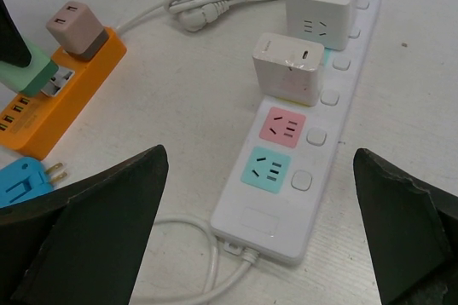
Can you tell if your hand is to the left of the blue plug seen at column 26, row 180? No.
In this photo, is the gripper on the left or the right side of the orange power strip seen at column 32, row 122? right
Which way, left or right, should the white power strip seen at column 269, row 199 be dragged across the image to reach the blue plug seen at column 26, row 180? left
If the gripper were moved to the right, would it end up farther from the white plug seen at column 288, row 66? No.
